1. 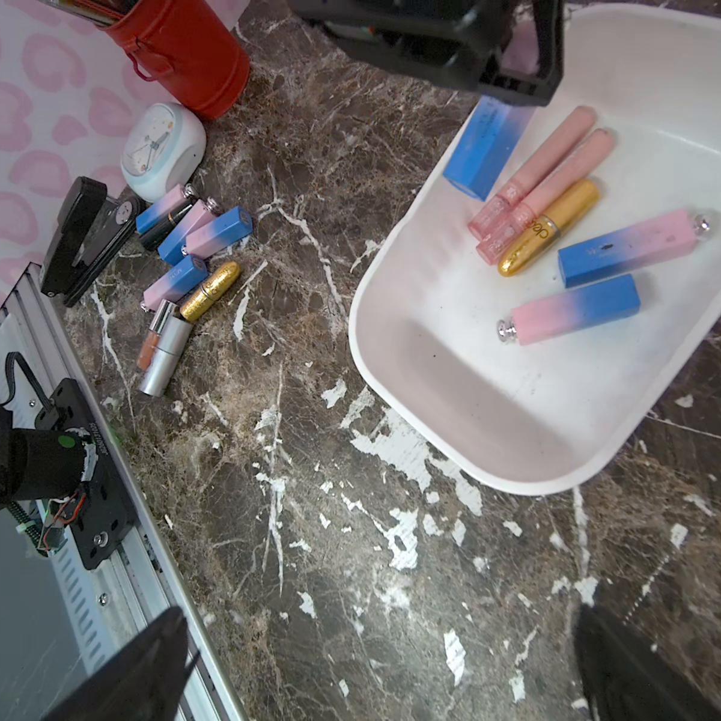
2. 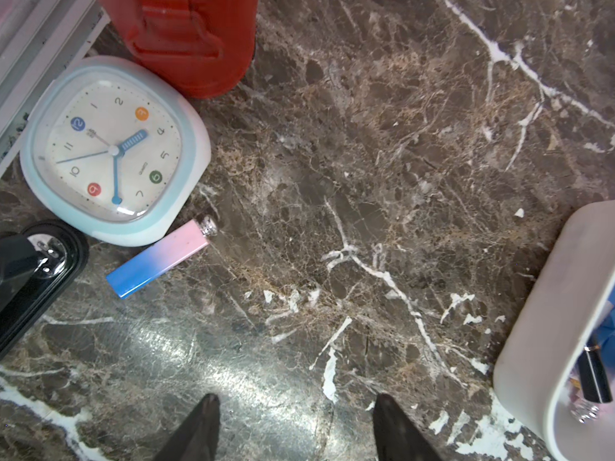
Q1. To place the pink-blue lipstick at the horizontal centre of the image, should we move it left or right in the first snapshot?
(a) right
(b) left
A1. (b)

